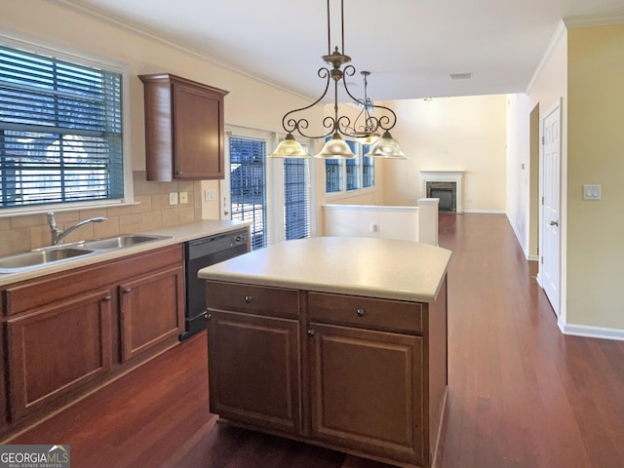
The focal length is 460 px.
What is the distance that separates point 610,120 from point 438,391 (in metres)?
2.53

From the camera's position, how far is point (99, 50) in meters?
3.21

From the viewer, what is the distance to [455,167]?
1366cm

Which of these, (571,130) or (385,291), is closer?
(385,291)

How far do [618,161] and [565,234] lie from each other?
639 mm

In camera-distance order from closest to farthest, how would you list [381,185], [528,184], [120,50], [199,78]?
[120,50] < [199,78] < [528,184] < [381,185]

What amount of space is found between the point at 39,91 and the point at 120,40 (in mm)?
834

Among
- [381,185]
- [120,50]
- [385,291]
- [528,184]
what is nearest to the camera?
[385,291]

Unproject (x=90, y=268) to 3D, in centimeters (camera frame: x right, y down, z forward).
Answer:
(-127, 20, 260)

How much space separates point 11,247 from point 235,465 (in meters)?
1.85

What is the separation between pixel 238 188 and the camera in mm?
5078

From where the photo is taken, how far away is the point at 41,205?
2.87 meters

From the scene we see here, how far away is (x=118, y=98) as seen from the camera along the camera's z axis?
3404 millimetres

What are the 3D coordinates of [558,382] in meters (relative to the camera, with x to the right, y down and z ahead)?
(1.51, 0.91, 2.80)

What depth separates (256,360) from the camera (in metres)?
2.16

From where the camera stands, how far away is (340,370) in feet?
6.56

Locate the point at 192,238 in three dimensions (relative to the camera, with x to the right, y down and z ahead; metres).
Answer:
(-0.90, 0.03, 3.43)

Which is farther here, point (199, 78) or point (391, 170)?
point (391, 170)

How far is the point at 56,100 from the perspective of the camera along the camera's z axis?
294 centimetres

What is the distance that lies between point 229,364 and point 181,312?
1.34 metres

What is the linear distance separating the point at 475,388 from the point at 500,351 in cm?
67

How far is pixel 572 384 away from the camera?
9.09 ft

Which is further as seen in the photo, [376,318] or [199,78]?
[199,78]
